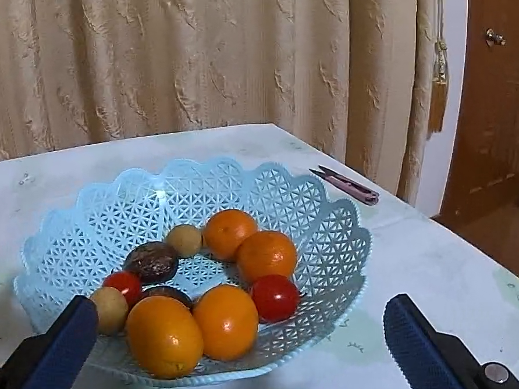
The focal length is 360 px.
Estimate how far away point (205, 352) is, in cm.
17.4
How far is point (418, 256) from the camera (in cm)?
26.4
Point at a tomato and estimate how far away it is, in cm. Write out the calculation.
Location: (275, 296)
Endpoints: (267, 275), (285, 319)
Size in the image = √((285 - 267)² + (319 - 275)²) = 48 px
Physical size ≈ 2.8 cm
Distance = focal length × physical size / size in the image = 360 × 2.8 / 48 = 21.0 cm
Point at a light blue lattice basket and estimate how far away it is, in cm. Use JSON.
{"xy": [81, 244], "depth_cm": 24.3}
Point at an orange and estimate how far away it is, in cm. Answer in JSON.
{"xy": [165, 339], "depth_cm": 14.9}
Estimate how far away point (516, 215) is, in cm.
166.2
